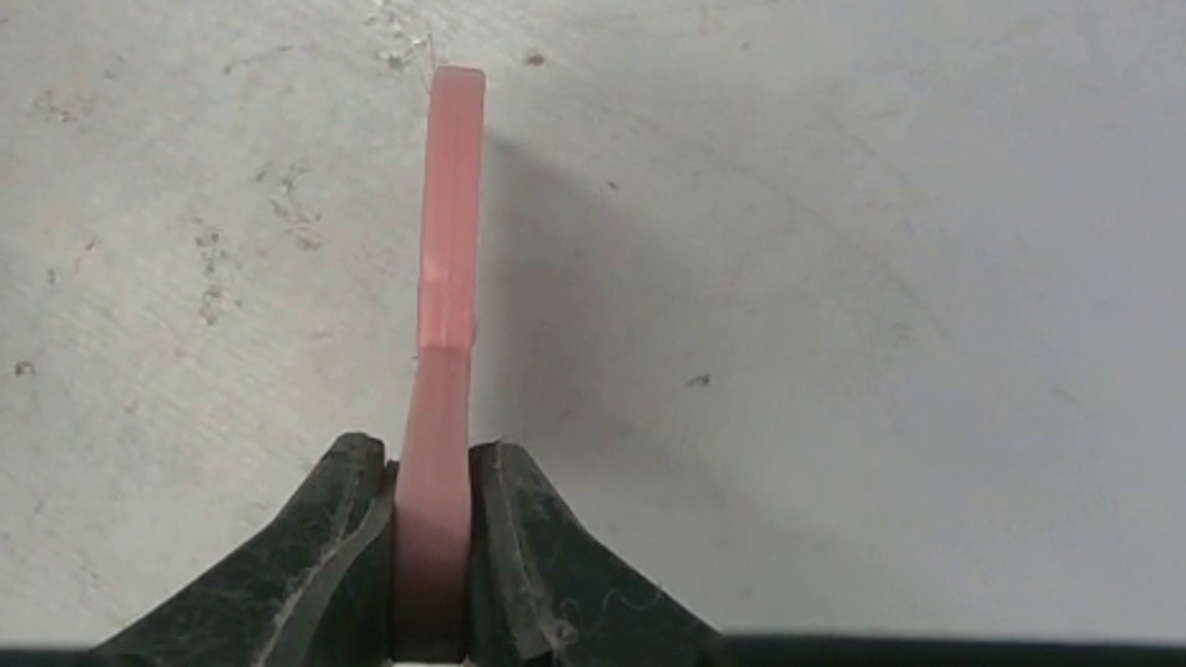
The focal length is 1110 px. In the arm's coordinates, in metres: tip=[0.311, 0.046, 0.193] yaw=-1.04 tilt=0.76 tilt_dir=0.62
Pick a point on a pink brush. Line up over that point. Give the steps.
Pink brush: at (449, 250)
Where the gripper would land: (427, 461)
Offset right in the picture: about 0.000 m
Offset up in the picture: about 0.027 m
Picture right, in the arm's axes = (cos(yaw), sin(yaw)) = (cos(-1.04), sin(-1.04)) = (0.506, -0.862)
Picture up, in the arm's axes = (-sin(yaw), cos(yaw)) = (0.862, 0.506)
Move = offset right * picture right + offset up * picture up = 0.000 * (0.506, -0.862) + 0.027 * (0.862, 0.506) = (0.023, 0.014) m
Target = tip + move = (0.311, 0.046) + (0.023, 0.014) = (0.334, 0.060) m
Distance to move = sqrt(0.023^2 + 0.014^2) = 0.027 m
Lined up before the move (within 0.02 m)? 0.027 >= 0.02, so no
